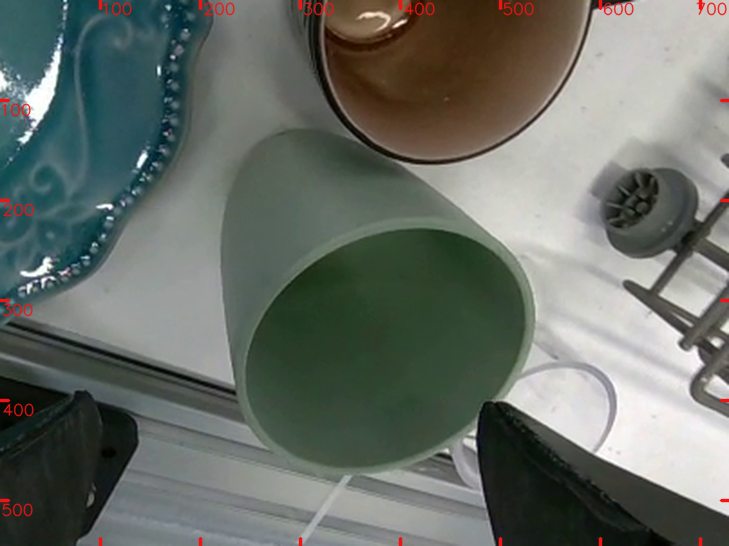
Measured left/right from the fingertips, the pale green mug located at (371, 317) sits 25 millimeters to the right.
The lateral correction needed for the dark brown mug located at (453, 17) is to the right.
